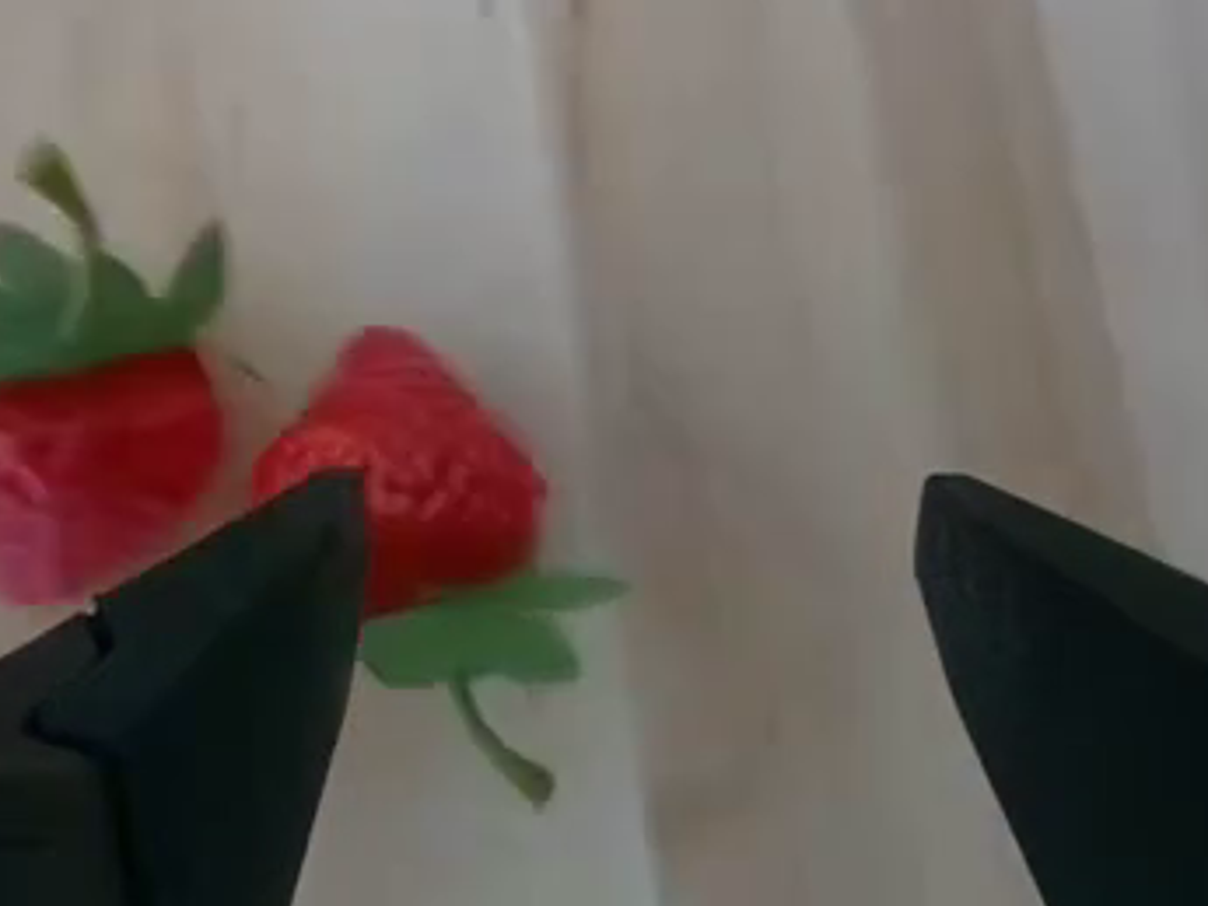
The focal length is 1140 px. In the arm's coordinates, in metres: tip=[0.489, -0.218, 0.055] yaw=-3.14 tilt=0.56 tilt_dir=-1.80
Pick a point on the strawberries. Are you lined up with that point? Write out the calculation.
Strawberries: at (113, 459)
Spot straight below the gripper: (598, 530)
Offset right in the image ≈ -0.052 m
Offset up in the image ≈ 0.006 m
Image right, in the arm's axes = (cos(yaw), sin(yaw)) = (cos(-3.14), sin(-3.14)) = (-1.000, -0.002)
Image up, in the arm's axes = (-sin(yaw), cos(yaw)) = (0.002, -1.000)
Move = offset right × image right + offset up × image up = -0.052 × (-1.000, -0.002) + 0.006 × (0.002, -1.000) = (0.052, -0.006) m
Target = tip + move = (0.489, -0.218) + (0.052, -0.006) = (0.541, -0.224) m
Length of the move = √(0.052² + (-0.006)²) = 0.052 m
Lined up (within 0.02 m)? 0.052 ≥ 0.02, so no
